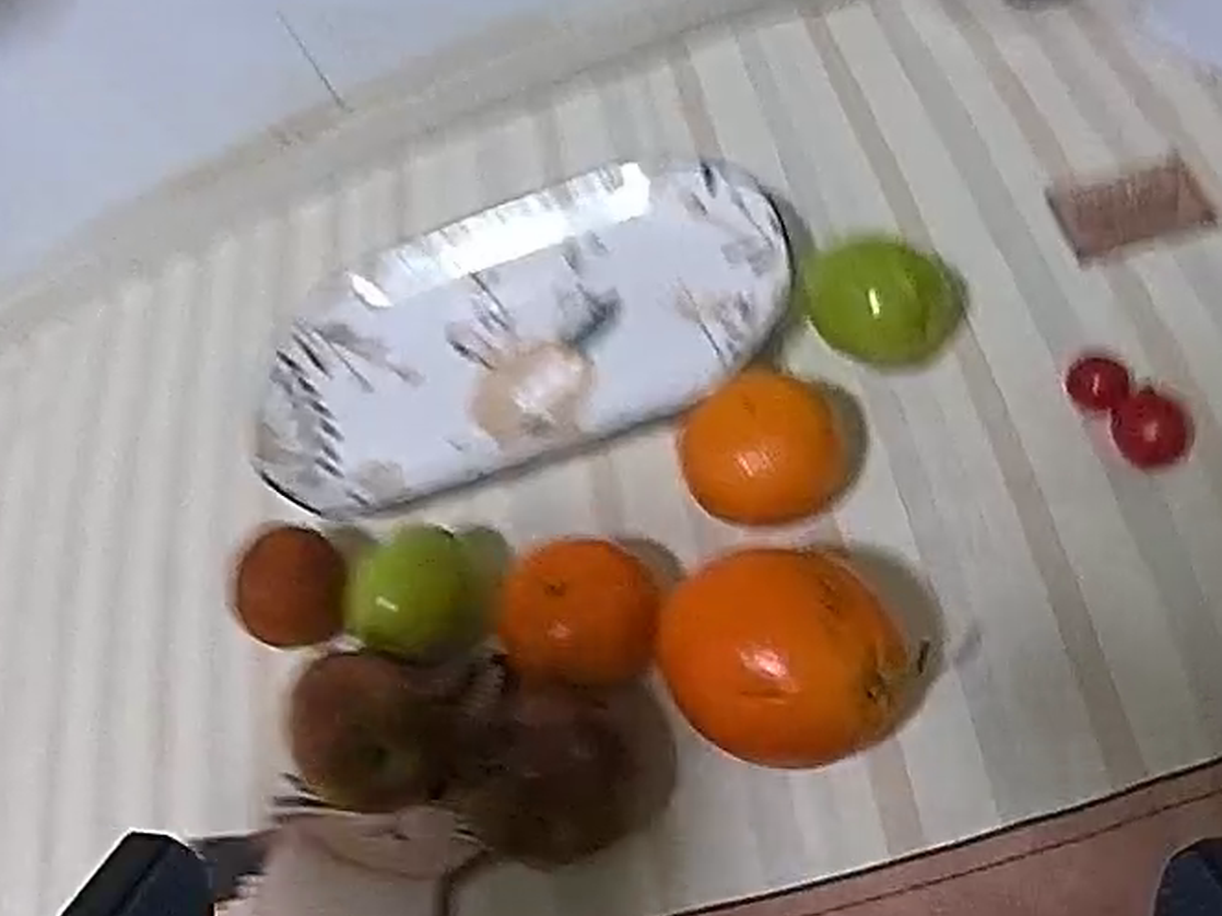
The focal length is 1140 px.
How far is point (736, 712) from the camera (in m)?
0.371
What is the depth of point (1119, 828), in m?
0.360
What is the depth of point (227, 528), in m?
0.545
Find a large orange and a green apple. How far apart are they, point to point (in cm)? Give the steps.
Large orange: pixel (784, 655), depth ≈ 36.4 cm
Green apple: pixel (415, 587), depth ≈ 44.2 cm
Difference in the image plane ≈ 13.9 cm
Depth difference = 44.2 - 36.4 = 7.8 cm
Distance = √(difference in the image plane² + depth difference²) = √(13.9² + 7.8²) = 15.9 cm
